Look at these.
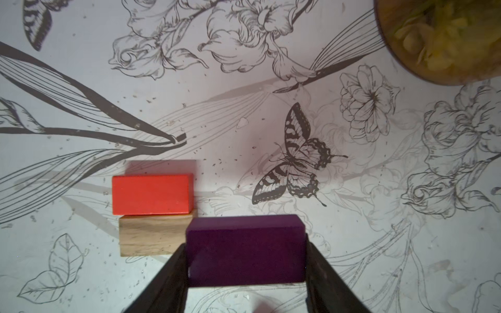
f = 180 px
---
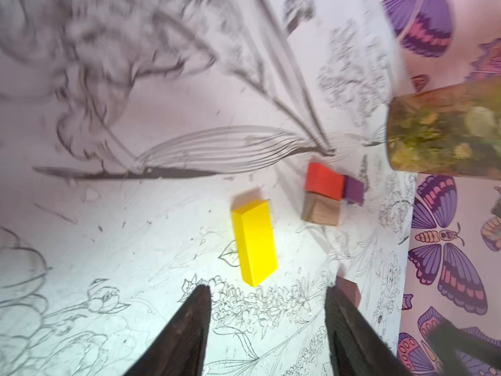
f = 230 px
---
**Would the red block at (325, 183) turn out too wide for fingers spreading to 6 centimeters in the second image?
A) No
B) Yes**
A) No

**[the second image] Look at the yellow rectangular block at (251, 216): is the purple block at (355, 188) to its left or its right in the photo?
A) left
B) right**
B) right

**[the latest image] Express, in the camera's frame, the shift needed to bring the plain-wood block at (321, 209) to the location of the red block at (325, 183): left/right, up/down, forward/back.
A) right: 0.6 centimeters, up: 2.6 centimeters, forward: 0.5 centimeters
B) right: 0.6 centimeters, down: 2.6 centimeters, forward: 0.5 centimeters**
A) right: 0.6 centimeters, up: 2.6 centimeters, forward: 0.5 centimeters

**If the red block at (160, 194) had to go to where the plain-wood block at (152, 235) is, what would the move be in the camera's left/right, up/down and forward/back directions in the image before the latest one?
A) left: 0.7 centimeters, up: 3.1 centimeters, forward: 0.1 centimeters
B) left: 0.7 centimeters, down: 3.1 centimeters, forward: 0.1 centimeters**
B) left: 0.7 centimeters, down: 3.1 centimeters, forward: 0.1 centimeters

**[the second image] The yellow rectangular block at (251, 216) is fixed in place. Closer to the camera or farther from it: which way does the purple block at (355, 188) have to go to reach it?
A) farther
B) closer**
B) closer

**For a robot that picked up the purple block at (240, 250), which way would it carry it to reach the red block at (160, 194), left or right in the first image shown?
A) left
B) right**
A) left

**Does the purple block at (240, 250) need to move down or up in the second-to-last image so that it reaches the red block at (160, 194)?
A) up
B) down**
A) up

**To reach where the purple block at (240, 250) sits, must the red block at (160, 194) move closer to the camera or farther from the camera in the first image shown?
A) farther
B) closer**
B) closer

